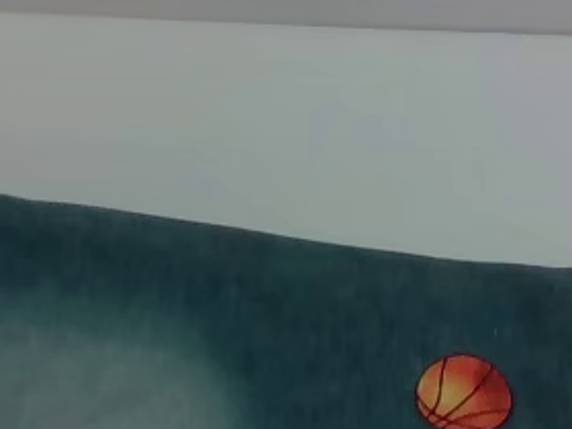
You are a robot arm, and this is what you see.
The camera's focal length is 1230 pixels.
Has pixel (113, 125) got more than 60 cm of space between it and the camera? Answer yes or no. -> no
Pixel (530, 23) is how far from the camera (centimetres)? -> 47.0
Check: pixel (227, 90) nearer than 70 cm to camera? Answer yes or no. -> yes
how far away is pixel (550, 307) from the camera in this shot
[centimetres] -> 36.6
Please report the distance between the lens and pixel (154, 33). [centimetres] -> 47.8
